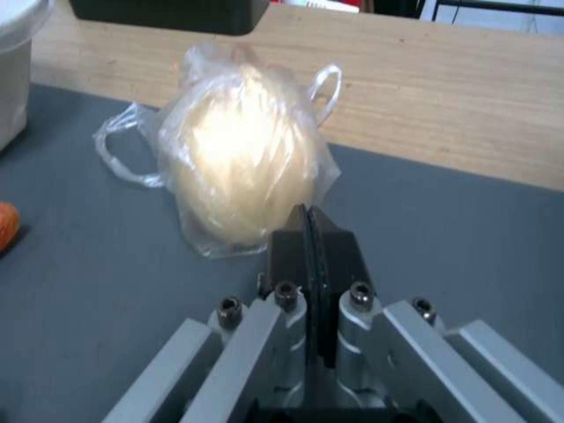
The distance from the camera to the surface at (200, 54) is 14.2 cm.
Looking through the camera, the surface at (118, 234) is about 15.0 cm away.
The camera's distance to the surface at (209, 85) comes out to 13.4 cm.
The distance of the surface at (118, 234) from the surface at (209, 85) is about 7.6 cm.
